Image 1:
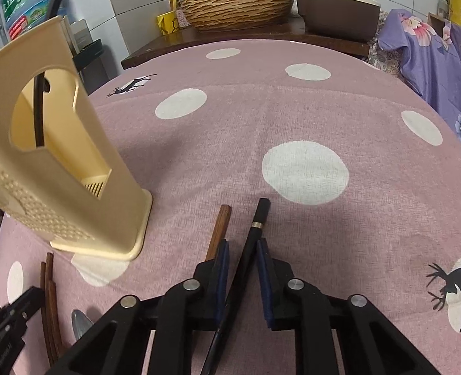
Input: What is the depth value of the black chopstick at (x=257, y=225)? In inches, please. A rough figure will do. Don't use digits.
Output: Five inches
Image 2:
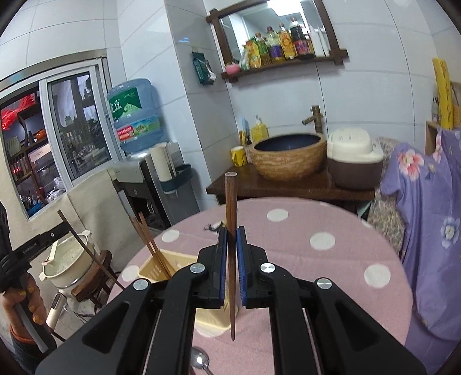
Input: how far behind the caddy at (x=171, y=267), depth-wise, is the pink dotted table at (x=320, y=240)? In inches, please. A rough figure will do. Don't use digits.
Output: Four inches
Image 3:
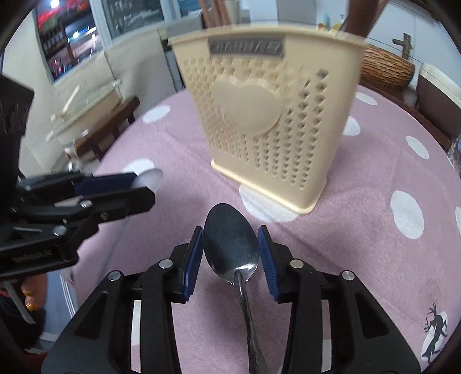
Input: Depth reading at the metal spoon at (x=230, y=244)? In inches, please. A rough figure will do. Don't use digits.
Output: Four inches
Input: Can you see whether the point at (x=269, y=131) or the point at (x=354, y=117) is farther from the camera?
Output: The point at (x=354, y=117)
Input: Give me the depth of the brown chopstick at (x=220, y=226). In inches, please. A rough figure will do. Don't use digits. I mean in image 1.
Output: Six inches
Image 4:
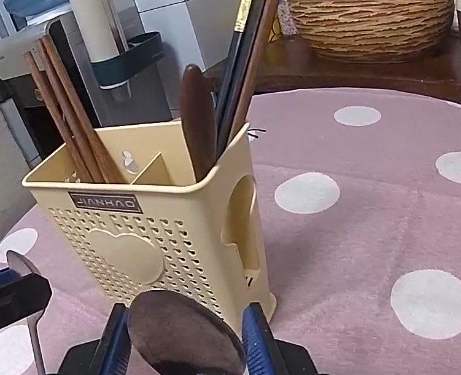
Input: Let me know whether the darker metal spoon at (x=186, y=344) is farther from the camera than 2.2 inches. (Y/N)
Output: Y
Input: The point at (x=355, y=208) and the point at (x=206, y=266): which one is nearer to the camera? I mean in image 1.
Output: The point at (x=206, y=266)
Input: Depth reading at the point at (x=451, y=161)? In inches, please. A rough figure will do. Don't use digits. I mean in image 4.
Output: Sixteen inches
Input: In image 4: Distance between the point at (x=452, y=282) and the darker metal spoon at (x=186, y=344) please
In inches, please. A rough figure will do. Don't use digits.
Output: Ten inches
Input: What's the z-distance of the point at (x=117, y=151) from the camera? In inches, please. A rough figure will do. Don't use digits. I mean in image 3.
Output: Eleven inches
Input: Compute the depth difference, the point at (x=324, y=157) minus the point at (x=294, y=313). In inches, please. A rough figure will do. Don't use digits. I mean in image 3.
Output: Two inches
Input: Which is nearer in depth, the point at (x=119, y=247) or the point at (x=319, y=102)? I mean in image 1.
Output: The point at (x=119, y=247)
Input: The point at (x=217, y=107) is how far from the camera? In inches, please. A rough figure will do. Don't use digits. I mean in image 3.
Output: Five inches
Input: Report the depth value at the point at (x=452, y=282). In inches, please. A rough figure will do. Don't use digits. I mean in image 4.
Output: Ten inches
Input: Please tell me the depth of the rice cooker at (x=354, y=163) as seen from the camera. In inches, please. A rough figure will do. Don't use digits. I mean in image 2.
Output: Twenty inches
